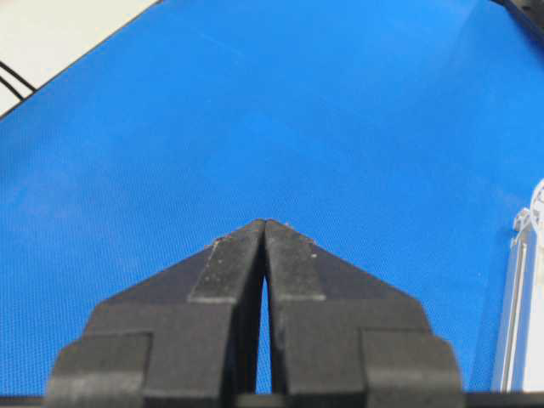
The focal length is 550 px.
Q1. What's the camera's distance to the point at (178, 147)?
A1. 314 mm.

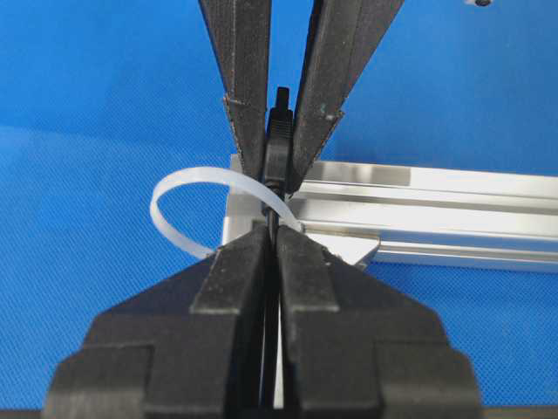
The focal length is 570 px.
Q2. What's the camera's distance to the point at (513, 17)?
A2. 307 mm.

